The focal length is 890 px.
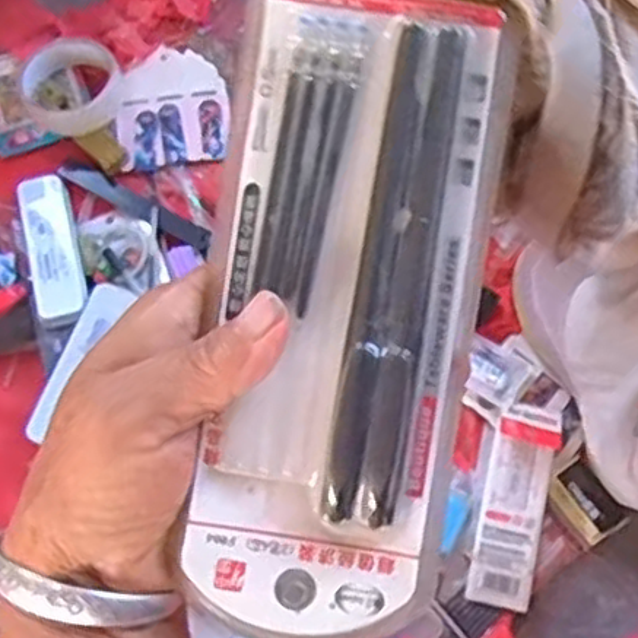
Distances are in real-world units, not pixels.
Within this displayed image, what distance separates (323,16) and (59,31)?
65.7cm

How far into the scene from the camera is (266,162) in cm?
26.0

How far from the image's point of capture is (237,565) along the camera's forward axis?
25.6cm

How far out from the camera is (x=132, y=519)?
0.242 m

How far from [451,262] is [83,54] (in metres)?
0.637

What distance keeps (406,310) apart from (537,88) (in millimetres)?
81

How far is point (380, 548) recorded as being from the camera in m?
0.255

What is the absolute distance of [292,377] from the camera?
259 millimetres

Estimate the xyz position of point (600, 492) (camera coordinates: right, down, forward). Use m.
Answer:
(0.231, 0.143, 0.717)

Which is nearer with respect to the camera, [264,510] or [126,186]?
[264,510]

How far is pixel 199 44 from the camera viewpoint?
0.831 meters

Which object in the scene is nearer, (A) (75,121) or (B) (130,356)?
(B) (130,356)

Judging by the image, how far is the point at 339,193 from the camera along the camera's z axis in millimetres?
256

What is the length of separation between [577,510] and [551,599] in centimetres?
7.6

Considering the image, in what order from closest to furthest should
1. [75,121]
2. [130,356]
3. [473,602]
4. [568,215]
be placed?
[130,356]
[568,215]
[473,602]
[75,121]

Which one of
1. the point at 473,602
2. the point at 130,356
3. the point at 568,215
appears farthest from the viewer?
the point at 473,602

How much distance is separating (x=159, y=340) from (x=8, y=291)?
563 mm

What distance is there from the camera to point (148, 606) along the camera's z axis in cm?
25.9

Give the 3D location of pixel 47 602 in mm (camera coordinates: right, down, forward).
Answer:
(-76, 79, 249)

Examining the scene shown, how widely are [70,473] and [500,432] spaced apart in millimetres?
528

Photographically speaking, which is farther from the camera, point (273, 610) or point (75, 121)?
point (75, 121)

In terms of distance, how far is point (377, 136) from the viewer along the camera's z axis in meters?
0.254

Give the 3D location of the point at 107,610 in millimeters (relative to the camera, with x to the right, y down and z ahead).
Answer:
(-60, 83, 253)
